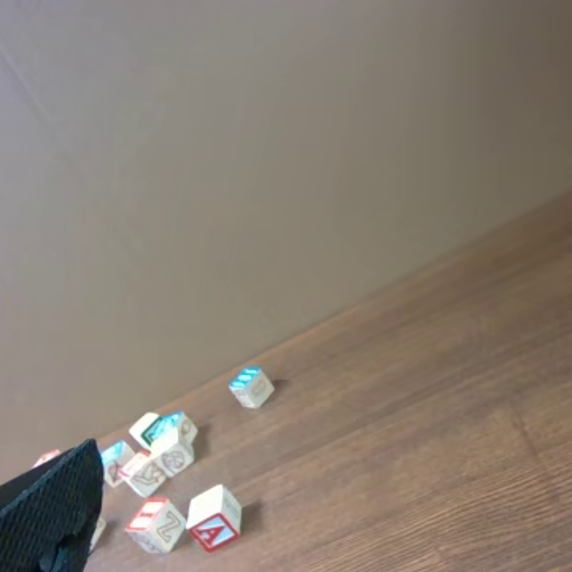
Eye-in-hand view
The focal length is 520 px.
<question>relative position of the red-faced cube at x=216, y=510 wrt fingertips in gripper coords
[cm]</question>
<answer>I'd say 10.0 cm to the left, 23.7 cm down and 20.2 cm forward.</answer>
